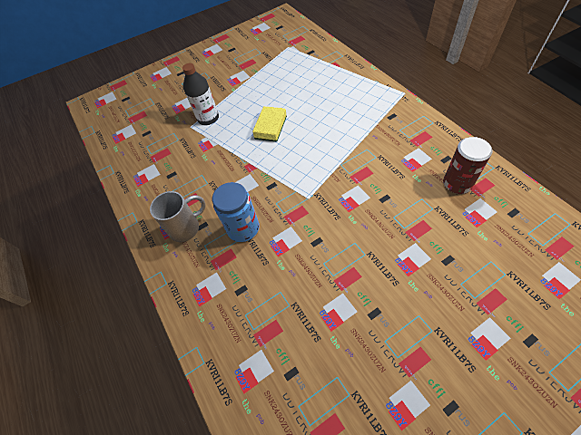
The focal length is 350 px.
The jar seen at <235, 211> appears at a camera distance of 689 mm.
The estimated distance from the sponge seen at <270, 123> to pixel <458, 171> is 483 mm.
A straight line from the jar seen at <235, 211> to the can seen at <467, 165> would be 481 mm long.
